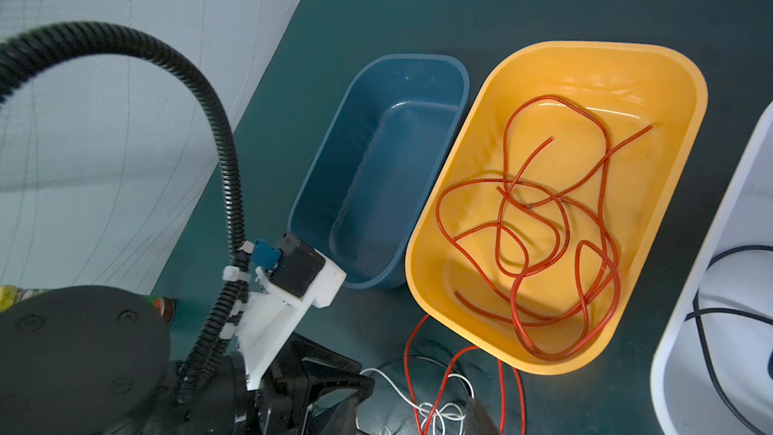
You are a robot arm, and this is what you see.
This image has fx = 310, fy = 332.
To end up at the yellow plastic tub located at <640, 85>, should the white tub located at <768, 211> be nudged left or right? left
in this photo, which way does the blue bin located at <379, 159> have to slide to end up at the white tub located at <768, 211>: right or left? right
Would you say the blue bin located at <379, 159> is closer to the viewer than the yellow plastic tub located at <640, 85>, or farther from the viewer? farther
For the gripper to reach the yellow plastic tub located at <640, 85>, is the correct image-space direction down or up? up
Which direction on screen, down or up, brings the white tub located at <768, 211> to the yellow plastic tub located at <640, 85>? up
